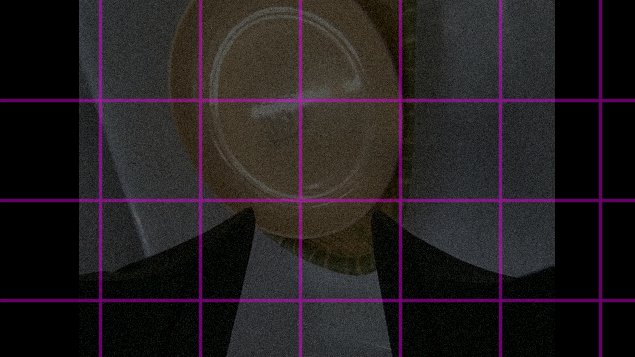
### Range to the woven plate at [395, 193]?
About 19.3 cm.

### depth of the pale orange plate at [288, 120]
About 23.2 cm.

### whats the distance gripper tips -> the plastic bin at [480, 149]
About 12.2 cm.

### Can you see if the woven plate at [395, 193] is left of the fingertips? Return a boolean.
False

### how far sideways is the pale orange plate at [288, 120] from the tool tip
Left: 2.3 cm.

